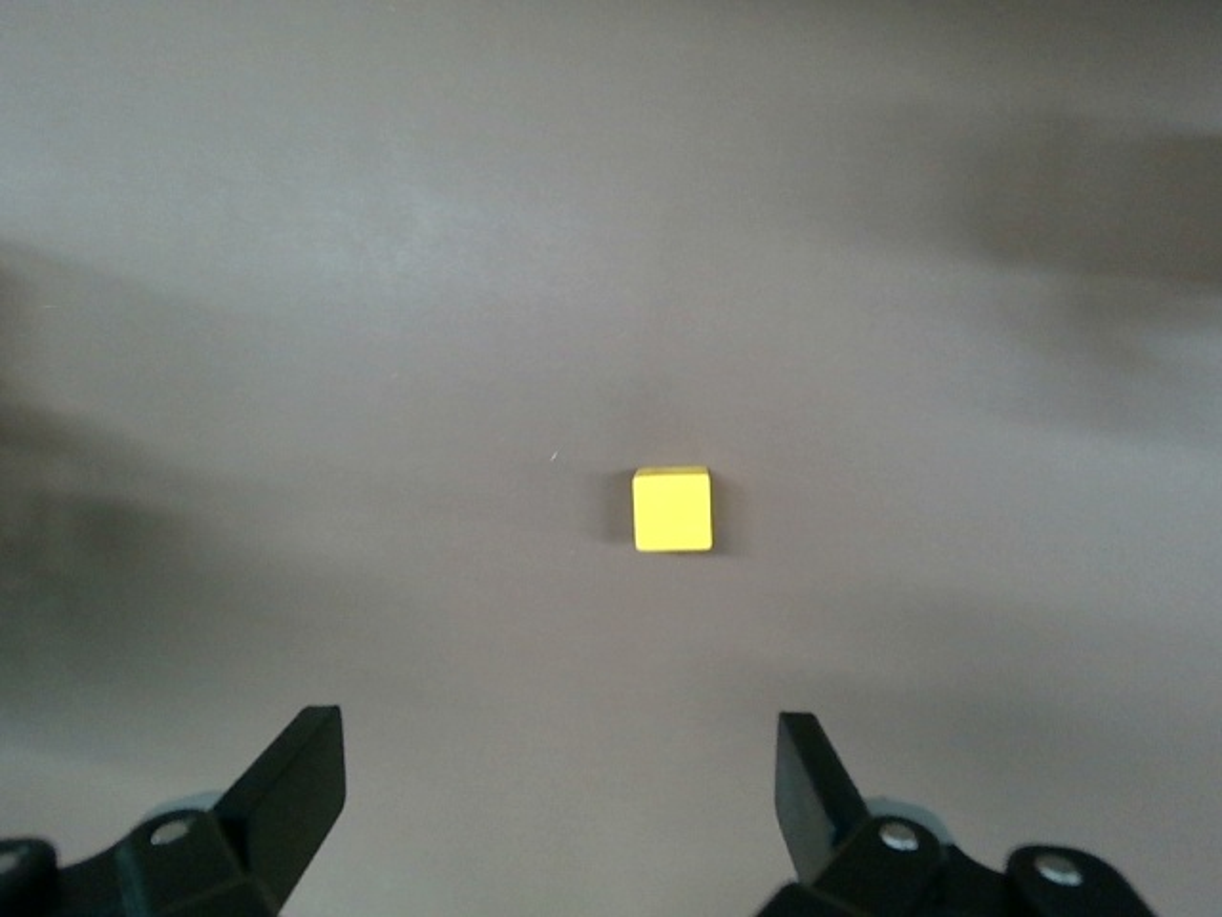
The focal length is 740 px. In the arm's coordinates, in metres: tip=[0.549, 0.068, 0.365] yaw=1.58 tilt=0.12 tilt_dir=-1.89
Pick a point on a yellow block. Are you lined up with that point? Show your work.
Yellow block: at (673, 497)
Going straight down, the gripper lands at: (649, 514)
Offset right in the image ≈ 0.015 m
Offset up in the image ≈ 0.011 m
Image right, in the arm's axes = (cos(yaw), sin(yaw)) = (cos(1.58), sin(1.58)) = (-0.009, 1.000)
Image up, in the arm's axes = (-sin(yaw), cos(yaw)) = (-1.000, -0.009)
Move = offset right × image right + offset up × image up = 0.015 × (-0.009, 1.000) + 0.011 × (-1.000, -0.009) = (-0.011, 0.015) m
Goal = tip + move = (0.549, 0.068) + (-0.011, 0.015) = (0.538, 0.083) m
Length of the move = √((-0.011)² + 0.015²) = 0.019 m
Lined up (within 0.02 m)? 0.019 < 0.02, so yes
